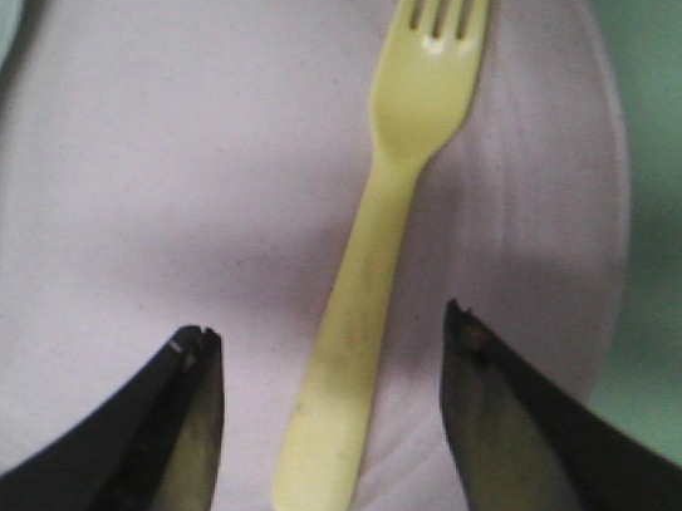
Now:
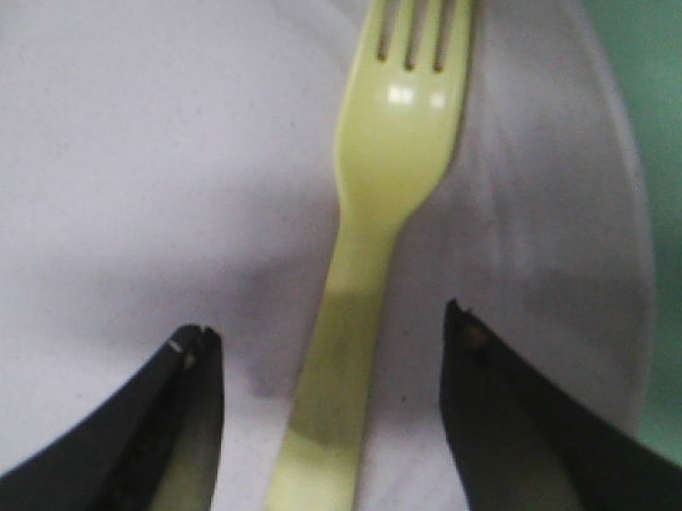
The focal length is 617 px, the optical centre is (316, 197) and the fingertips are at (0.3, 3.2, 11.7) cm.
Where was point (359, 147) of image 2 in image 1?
[390, 98]
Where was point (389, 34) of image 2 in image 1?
[421, 8]
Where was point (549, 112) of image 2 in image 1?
[551, 75]
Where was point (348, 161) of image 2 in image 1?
[382, 111]
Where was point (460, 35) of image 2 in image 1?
[480, 10]
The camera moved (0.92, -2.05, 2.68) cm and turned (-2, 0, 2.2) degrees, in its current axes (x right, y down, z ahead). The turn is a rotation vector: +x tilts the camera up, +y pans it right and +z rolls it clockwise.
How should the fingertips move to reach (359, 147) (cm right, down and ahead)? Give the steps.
In image 1: (390, 98)
Lens distortion: small
Corrected for the turn = (390, 98) rotated by (2, 0, -2.2) degrees = (386, 73)
Shift in y = 73 - 147 = -74 px
Pixels from centre = 73 - 197 = -124 px
Depth = (focal length × move down - pixels from centre × move ahead) / shift = (617 × (-2.05) - (-124) × 2.68) / (-74) = (-1264.85 - (-332.32)) / (-74) = -932.53 / (-74) = 12.6 cm
Right of the camera = (x - centre x) × depth / focal length = (359 - 316) × 12.6 / 617 = 0.9 cm
Down from the camera = (y - centre y) × depth / focal length = (147 - 197) × 12.6 / 617 = -1.0 cm
Offset = (right, down, depth) - fingertips = (0.9, -1.0, 12.6) - (0.3, 3.2, 11.7) = (0.6, -4.2, 0.9) cm
If I closed now, would that point be between the fingertips? no
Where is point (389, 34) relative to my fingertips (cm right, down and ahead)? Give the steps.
In image 1: (421, 8)
Lens distortion: small
Corrected for the turn = (421, 8) rotated by (2, 0, -2.2) degrees = (414, -20)
Shift in y = -20 - 34 = -54 px
Pixels from centre = -20 - 197 = -217 px
Depth = (focal length × move down - pixels from centre × move ahead) / shift = (617 × (-2.05) - (-217) × 2.68) / (-54) = (-1264.85 - (-581.56)) / (-54) = -683.29 / (-54) = 12.7 cm
Right of the camera = (x - centre x) × depth / focal length = (389 - 316) × 12.7 / 617 = 1.5 cm
Down from the camera = (y - centre y) × depth / focal length = (34 - 197) × 12.7 / 617 = -3.4 cm
Offset = (right, down, depth) - fingertips = (1.5, -3.4, 12.7) - (0.3, 3.2, 11.7) = (1.2, -6.6, 1.0) cm
If I closed now, would that point be between the fingertips? no
